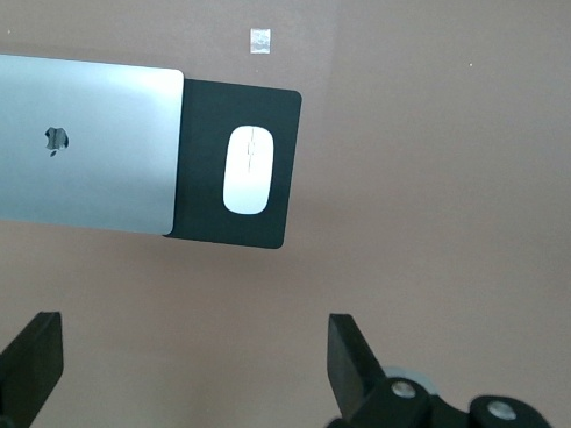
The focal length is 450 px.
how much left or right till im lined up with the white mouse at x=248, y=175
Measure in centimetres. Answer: right: 4.0 cm
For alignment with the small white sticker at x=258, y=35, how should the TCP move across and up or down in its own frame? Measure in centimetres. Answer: right: 5.2 cm / up: 17.4 cm
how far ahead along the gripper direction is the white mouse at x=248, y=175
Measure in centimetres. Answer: 41.7 cm
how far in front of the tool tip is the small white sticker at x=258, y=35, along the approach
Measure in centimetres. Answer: 41.0 cm
